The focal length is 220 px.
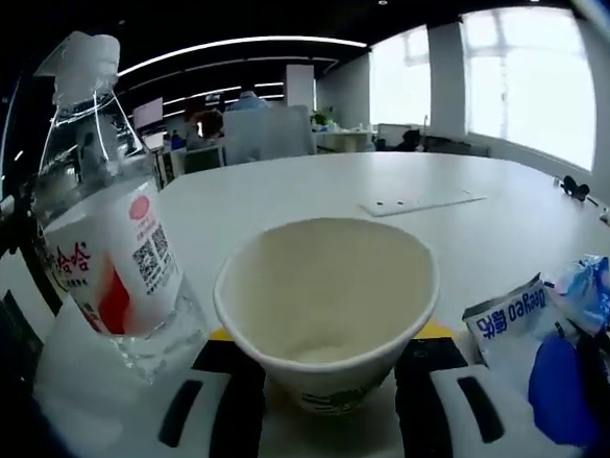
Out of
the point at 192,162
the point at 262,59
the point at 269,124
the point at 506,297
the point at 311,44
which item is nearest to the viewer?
the point at 506,297

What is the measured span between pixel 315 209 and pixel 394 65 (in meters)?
4.095

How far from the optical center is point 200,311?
10.7 centimetres

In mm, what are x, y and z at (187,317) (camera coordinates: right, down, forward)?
(-55, 40, 85)

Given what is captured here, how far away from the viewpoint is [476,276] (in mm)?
158

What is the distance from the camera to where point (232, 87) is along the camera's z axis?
15.725 feet

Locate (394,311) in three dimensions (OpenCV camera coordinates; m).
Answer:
(0.041, 0.038, 0.091)

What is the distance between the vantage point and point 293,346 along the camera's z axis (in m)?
0.113

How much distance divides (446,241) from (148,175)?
27.5cm

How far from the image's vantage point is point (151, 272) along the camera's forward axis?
66 mm

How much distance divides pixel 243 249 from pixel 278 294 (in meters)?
0.030

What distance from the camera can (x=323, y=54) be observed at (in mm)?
4071

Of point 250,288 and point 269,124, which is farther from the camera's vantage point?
point 269,124

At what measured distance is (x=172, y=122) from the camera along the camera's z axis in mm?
4728

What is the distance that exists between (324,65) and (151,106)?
4552mm

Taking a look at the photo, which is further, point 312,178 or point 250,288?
point 312,178

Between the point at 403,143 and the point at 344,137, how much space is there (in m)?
1.712

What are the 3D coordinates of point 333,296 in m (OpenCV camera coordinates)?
(0.015, 0.036, 0.112)

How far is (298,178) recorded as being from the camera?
50.1 centimetres

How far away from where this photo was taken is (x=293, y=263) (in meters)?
0.105

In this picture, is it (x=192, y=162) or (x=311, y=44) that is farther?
(x=311, y=44)

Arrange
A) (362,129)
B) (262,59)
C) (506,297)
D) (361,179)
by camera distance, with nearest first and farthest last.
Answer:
(506,297), (361,179), (362,129), (262,59)

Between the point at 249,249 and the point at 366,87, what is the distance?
488.3cm
